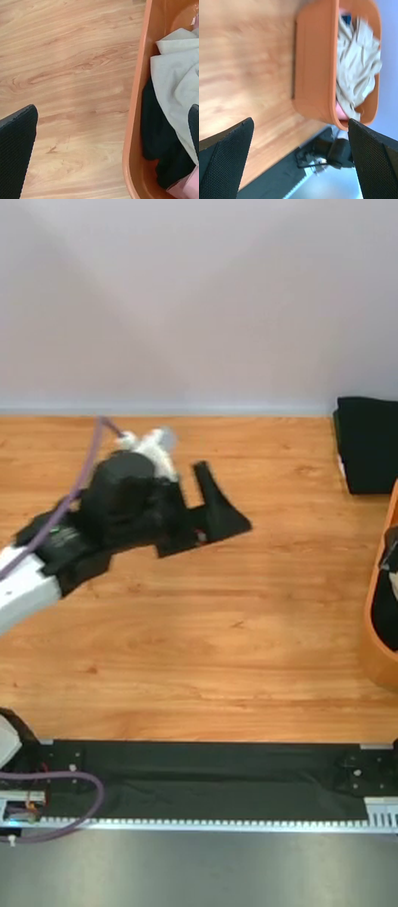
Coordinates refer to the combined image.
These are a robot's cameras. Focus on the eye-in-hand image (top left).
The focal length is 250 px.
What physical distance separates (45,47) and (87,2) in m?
0.139

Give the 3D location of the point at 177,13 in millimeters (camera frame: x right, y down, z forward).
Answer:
(136, -148, 417)

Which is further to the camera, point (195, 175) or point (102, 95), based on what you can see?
point (102, 95)

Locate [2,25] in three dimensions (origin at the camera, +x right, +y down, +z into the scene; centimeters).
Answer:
(-24.0, -18.6, 62.7)

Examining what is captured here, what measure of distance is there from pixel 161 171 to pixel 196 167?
0.050 m

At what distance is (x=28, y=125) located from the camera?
0.141 m

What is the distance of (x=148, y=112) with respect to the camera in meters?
0.318

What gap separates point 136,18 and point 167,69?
23.7 centimetres

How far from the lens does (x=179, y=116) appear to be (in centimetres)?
30.4

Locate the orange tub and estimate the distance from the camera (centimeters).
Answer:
(137, 138), 30.8 centimeters

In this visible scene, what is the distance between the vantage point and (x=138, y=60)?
314mm

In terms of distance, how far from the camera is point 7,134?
11.4 cm

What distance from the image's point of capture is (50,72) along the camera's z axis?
0.550 m

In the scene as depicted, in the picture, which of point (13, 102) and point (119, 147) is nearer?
point (119, 147)

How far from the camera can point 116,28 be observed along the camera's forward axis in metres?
0.522

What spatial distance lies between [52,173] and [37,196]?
0.050 m

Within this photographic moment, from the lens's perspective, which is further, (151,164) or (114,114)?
(114,114)

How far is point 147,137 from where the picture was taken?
317mm
